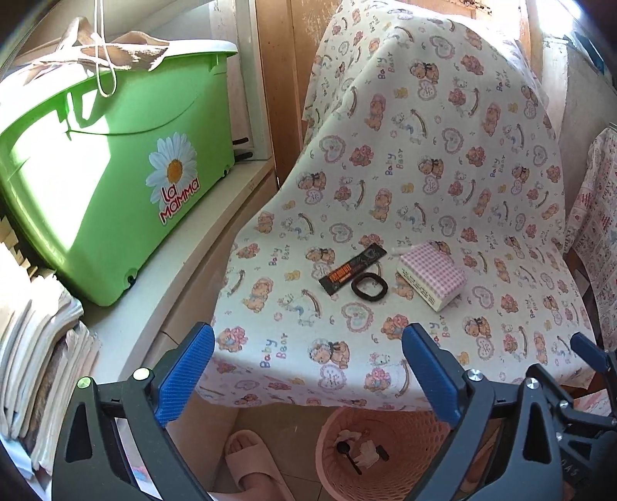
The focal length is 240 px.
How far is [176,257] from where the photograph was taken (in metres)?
0.28

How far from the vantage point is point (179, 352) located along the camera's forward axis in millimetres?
78

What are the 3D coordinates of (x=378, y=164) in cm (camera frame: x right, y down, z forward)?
(9.5, -12.3, 28.7)

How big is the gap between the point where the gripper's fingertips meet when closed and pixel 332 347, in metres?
0.10

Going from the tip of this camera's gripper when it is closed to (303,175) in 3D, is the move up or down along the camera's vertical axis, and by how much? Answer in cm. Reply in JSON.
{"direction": "up", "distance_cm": 13.3}

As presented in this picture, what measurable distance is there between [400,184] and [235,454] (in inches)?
24.52

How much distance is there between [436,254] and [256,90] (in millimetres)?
427

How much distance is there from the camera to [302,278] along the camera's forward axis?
27.3cm

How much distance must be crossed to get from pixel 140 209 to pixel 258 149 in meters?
0.31

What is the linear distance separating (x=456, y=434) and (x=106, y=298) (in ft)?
1.07

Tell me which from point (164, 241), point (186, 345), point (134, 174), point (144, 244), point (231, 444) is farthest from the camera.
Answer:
point (231, 444)

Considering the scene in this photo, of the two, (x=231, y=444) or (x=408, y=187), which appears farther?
(x=231, y=444)

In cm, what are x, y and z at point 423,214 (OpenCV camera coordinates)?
(16.9, -6.2, 31.1)

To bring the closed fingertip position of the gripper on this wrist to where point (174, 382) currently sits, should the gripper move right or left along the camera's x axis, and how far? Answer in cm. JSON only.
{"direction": "left", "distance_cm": 4.7}

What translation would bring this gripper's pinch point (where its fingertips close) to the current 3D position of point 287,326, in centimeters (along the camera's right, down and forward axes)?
(-1.9, 3.5, 9.9)

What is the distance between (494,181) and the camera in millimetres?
258

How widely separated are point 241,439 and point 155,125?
63.1cm

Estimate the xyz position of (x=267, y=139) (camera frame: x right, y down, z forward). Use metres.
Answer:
(-0.084, -0.254, 0.463)

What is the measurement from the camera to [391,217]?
32.2 centimetres

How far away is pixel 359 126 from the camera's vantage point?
247 mm

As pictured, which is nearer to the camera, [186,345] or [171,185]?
[186,345]

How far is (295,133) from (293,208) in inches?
15.59

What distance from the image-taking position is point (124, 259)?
0.741ft

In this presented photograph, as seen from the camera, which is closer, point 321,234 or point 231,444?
point 321,234

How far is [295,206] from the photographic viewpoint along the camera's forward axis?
0.31 m

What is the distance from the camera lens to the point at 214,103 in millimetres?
318

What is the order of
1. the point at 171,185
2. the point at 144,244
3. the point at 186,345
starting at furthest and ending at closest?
the point at 171,185, the point at 144,244, the point at 186,345
